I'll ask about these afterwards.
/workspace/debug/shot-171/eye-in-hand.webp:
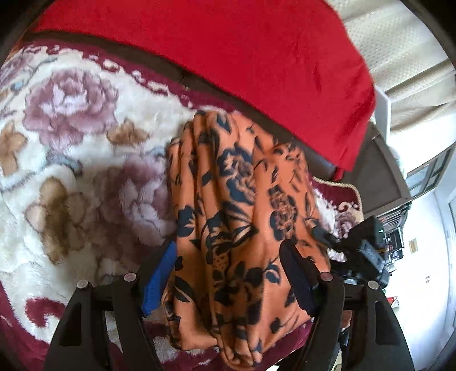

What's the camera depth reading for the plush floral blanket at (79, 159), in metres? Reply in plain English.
The camera is separated from the plush floral blanket at (79, 159) by 0.124 m.
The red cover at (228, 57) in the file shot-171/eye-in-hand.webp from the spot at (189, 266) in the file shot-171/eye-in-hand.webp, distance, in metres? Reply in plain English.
Measured in 3D, the distance from the red cover at (228, 57) in the file shot-171/eye-in-hand.webp to the spot at (189, 266) in the file shot-171/eye-in-hand.webp is 0.398 m.
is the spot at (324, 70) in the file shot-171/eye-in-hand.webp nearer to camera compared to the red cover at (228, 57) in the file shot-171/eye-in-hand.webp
no
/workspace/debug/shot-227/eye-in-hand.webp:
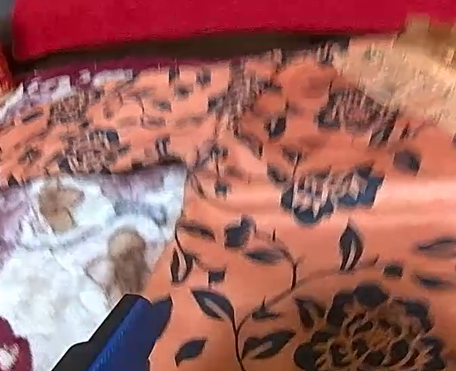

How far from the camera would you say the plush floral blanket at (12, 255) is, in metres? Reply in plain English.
Measured from the camera, the plush floral blanket at (12, 255) is 0.283 m away.
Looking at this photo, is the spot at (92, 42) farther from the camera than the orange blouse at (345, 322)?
yes
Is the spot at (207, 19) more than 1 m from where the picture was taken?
no
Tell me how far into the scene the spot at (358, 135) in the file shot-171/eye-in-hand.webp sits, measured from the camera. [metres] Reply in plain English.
Looking through the camera, the spot at (358, 135) in the file shot-171/eye-in-hand.webp is about 0.536 m away.
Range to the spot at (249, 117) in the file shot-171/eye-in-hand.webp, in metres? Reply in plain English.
The distance between the lens and the spot at (249, 117) in the file shot-171/eye-in-hand.webp is 0.409 m.
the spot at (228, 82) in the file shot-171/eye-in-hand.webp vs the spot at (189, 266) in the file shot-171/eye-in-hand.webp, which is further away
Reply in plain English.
Given the spot at (228, 82) in the file shot-171/eye-in-hand.webp and the spot at (189, 266) in the file shot-171/eye-in-hand.webp, the farther one from the lens is the spot at (228, 82) in the file shot-171/eye-in-hand.webp.
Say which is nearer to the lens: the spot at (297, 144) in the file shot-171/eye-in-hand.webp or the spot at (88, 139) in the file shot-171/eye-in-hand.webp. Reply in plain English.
Of the spot at (297, 144) in the file shot-171/eye-in-hand.webp and the spot at (88, 139) in the file shot-171/eye-in-hand.webp, the lower depth value goes to the spot at (88, 139) in the file shot-171/eye-in-hand.webp.
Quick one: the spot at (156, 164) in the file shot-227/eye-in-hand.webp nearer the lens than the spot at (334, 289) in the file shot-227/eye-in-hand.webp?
no
